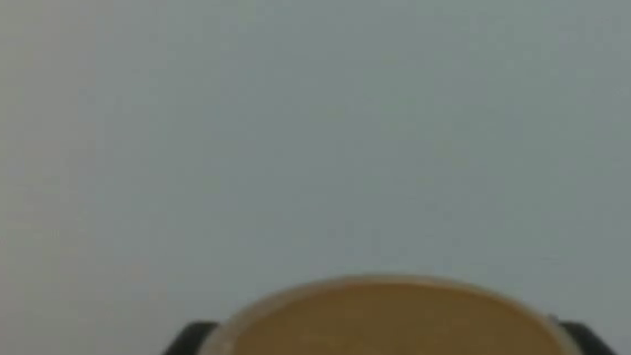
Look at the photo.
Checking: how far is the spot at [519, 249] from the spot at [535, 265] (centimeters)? About 0.9 cm.
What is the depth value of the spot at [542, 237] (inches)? About 12.4 in.
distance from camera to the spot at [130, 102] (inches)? Roughly 11.2 in.
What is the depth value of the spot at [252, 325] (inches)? Maybe 4.0 in.
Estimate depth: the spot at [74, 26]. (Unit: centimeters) It's 27.2 cm away.
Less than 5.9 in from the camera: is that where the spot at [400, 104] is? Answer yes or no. no
